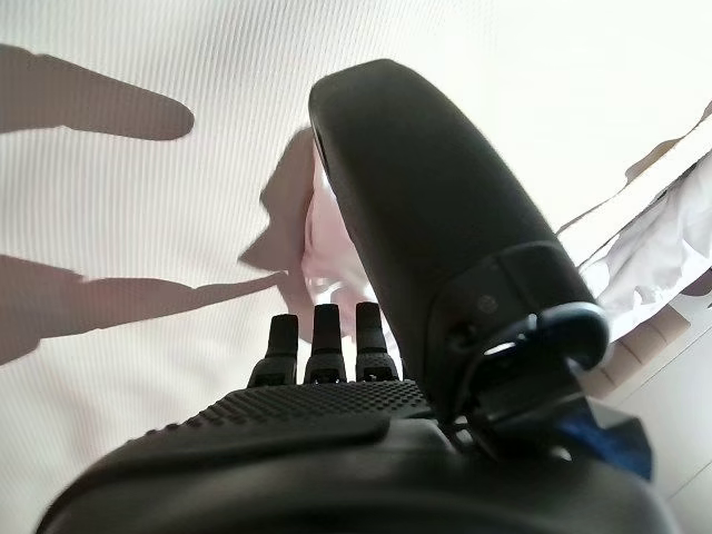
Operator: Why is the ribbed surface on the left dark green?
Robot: It isn't green; it's white or cream
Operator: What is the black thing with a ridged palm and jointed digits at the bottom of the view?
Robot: A robotic hand
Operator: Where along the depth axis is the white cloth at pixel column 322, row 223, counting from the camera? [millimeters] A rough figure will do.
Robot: 215 mm
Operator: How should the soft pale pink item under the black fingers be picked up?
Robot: Pinch it gently and lift slowly
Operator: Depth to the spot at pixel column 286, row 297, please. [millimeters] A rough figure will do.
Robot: 275 mm
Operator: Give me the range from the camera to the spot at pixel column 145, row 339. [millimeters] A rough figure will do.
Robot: 242 mm
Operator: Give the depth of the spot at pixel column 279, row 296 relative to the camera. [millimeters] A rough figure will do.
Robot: 271 mm
